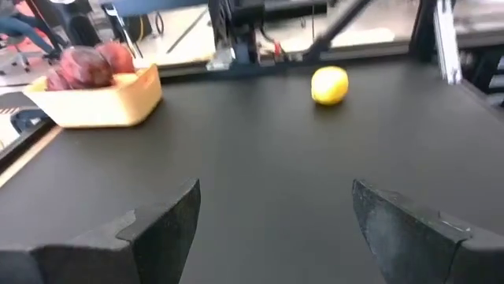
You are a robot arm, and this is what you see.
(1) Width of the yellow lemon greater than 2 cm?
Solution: yep
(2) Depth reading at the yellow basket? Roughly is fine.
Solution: 41 cm
